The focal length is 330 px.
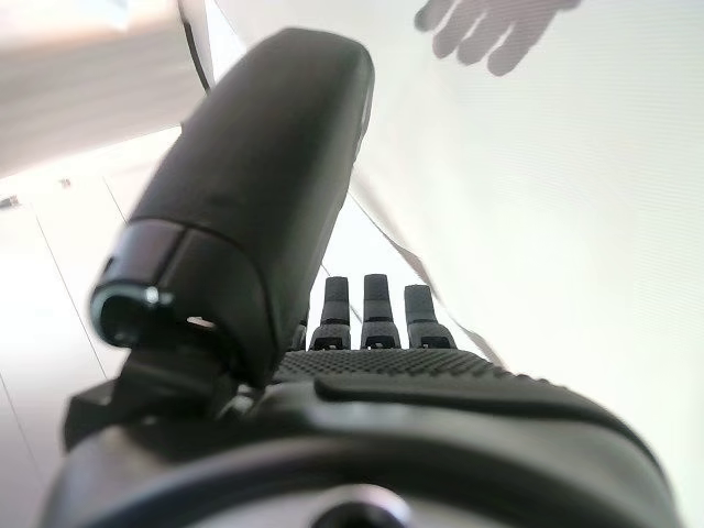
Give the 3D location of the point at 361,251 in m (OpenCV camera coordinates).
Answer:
(0.060, -0.018, 0.563)

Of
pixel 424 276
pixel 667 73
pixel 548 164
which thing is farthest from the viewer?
pixel 424 276

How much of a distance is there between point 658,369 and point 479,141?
235 mm

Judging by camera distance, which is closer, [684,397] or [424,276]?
[684,397]

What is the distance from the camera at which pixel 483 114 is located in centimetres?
29.8

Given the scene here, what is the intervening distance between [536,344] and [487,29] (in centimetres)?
29.7

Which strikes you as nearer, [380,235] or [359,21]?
[359,21]

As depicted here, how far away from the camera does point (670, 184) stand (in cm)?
21.4

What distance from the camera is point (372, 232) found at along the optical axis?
51.2 centimetres

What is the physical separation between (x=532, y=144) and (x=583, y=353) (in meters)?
0.20

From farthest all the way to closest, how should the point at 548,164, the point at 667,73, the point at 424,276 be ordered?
the point at 424,276
the point at 548,164
the point at 667,73

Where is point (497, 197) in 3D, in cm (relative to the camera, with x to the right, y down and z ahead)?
(16.2, -6.1, 31.8)

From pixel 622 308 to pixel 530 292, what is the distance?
0.236ft

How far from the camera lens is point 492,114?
0.959ft

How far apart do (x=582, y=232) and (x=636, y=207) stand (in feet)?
0.13

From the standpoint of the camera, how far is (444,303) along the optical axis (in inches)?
17.37

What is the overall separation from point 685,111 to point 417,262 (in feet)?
0.94

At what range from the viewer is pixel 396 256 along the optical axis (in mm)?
485

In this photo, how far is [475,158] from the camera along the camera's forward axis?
32.0 centimetres

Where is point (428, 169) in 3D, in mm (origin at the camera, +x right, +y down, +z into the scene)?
(114, -102, 373)

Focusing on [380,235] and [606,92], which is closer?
[606,92]

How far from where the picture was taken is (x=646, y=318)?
0.25m

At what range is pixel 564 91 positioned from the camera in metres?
0.24
